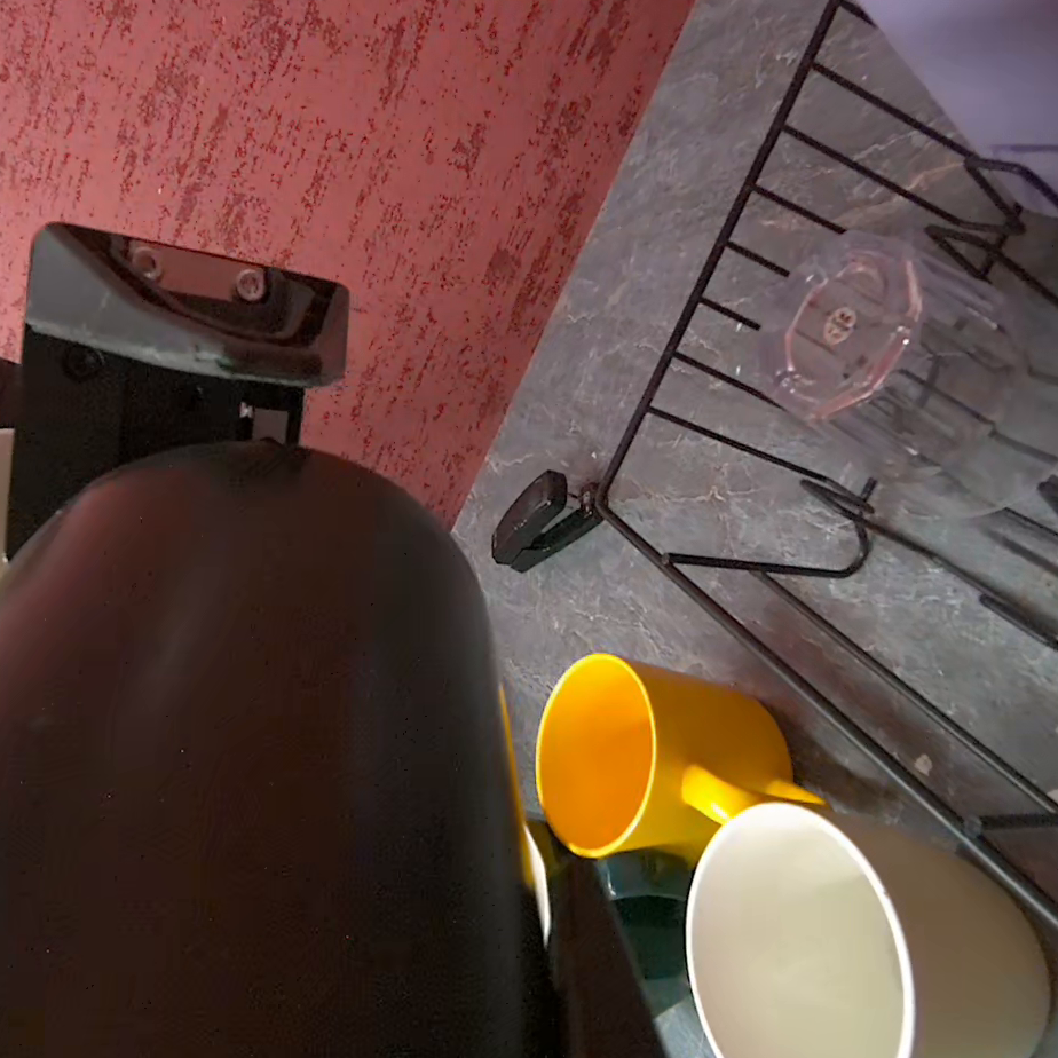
Measure longest side of the yellow mug. Use inches.
Along its longest axis, the yellow mug measures 4.6 in.
